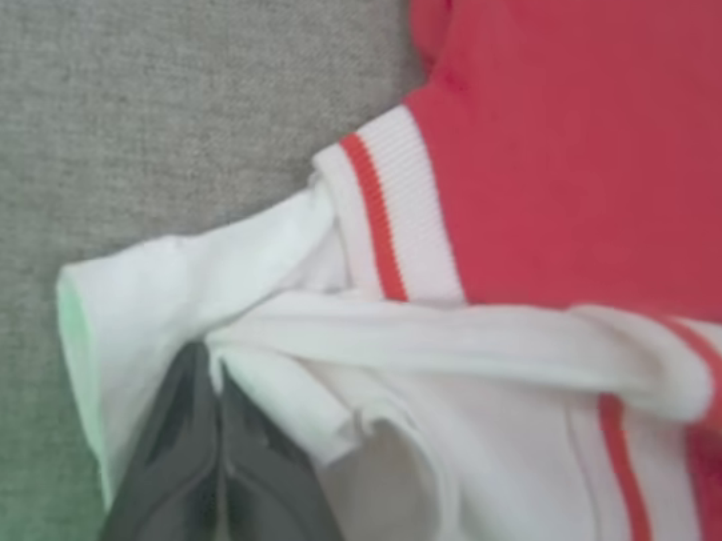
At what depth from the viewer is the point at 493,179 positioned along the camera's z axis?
13.6 cm

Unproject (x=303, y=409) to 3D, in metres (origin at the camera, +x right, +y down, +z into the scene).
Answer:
(-0.009, 0.021, 0.097)

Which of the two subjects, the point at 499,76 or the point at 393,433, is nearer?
the point at 393,433

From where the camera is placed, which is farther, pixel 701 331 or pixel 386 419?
pixel 701 331

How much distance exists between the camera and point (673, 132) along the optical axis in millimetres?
160

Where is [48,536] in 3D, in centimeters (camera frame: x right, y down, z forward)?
(-4.5, 3.9, 8.8)

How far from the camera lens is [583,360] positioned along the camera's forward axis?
0.12 meters

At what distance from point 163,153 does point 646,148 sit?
106mm

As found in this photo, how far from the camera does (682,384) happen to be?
12.7cm

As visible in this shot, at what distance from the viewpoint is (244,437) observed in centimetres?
8.4

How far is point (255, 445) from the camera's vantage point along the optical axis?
83 mm

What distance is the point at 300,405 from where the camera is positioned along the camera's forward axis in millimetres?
97

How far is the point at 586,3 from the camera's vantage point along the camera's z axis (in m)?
0.16

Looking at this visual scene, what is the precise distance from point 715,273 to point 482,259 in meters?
0.06

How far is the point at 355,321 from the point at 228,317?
21 mm

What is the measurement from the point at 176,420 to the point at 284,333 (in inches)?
0.97
